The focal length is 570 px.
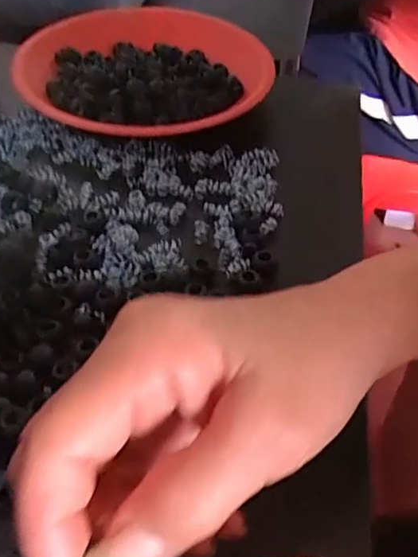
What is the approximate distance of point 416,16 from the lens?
2.570 ft

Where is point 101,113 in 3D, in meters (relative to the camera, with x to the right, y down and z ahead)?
(-0.073, -0.114, 0.416)

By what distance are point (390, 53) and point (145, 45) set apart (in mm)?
466

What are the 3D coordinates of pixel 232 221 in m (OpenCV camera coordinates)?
(0.015, -0.035, 0.361)

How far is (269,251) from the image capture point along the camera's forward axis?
1.105 ft

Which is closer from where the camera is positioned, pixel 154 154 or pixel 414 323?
pixel 414 323

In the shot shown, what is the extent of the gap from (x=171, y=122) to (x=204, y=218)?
87 millimetres

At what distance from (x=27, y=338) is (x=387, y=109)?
69.8cm

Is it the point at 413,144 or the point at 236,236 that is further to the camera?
the point at 413,144

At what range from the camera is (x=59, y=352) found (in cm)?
28.7

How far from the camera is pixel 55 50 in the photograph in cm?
50.2

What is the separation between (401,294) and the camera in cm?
20.0

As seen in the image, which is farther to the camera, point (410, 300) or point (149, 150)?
point (149, 150)

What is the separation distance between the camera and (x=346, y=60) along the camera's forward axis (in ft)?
2.75

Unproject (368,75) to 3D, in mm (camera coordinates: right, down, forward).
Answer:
(235, -296, 833)

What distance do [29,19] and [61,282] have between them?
352 mm

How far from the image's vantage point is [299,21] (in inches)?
32.67

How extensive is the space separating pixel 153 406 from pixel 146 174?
0.26 meters

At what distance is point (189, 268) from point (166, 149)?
127 millimetres

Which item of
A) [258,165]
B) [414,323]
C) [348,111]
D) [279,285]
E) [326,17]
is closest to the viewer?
[414,323]

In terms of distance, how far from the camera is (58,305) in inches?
12.15

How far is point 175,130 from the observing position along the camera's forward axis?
0.40 meters

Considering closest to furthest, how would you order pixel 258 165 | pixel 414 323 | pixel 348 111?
pixel 414 323, pixel 258 165, pixel 348 111
